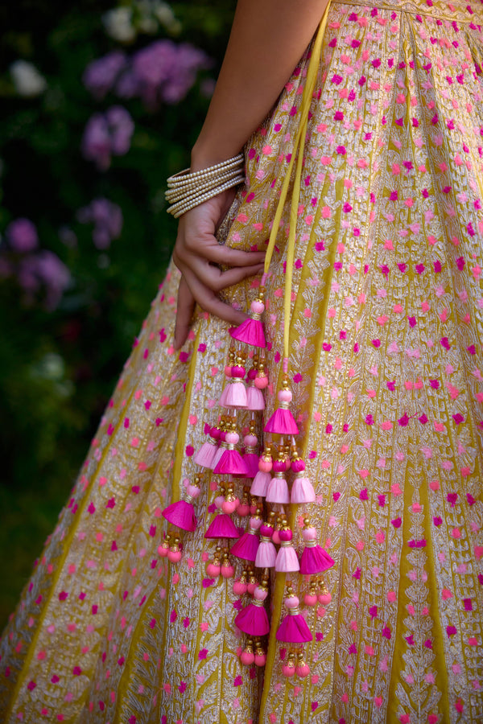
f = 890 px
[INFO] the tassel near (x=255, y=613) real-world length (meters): 0.048
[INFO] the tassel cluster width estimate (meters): 0.118
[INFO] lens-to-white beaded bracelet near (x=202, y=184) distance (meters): 0.759
